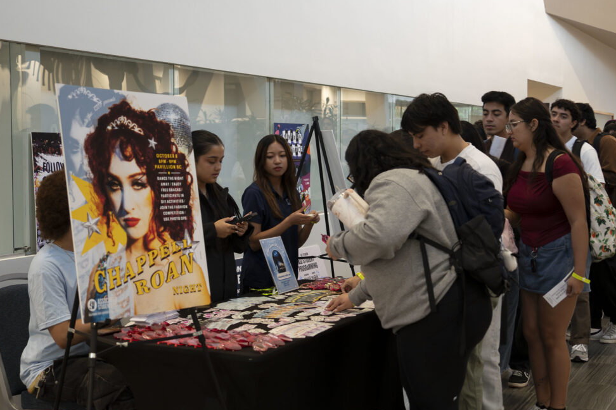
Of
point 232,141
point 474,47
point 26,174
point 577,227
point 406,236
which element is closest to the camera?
point 406,236

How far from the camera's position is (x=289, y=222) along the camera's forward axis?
3174mm

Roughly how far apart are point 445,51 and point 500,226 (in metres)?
7.23

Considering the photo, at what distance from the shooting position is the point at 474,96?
9971 mm

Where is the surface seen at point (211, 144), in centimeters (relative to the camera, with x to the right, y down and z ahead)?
(-48, -30, 298)

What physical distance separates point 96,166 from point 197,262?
1.66ft

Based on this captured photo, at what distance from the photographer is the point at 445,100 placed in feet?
8.17

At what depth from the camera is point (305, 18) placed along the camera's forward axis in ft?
20.9

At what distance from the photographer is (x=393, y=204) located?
199 cm

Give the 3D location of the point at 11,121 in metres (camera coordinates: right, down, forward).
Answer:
(-1.96, -0.56, 3.99)

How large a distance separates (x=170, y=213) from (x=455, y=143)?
1.25 meters

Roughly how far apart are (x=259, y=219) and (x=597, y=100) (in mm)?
13423

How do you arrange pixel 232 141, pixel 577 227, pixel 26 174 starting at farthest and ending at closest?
pixel 232 141
pixel 26 174
pixel 577 227

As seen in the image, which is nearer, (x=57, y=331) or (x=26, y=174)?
(x=57, y=331)

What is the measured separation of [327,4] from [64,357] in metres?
5.47

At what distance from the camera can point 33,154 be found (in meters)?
3.95

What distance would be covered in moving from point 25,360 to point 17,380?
0.24 m

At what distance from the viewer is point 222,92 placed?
222 inches

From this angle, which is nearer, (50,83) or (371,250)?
(371,250)

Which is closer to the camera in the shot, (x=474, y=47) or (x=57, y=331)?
(x=57, y=331)

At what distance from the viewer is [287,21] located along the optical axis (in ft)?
20.1

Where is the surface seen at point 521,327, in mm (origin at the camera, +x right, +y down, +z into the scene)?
(1435, 825, 4041)

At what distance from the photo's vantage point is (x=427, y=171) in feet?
6.91
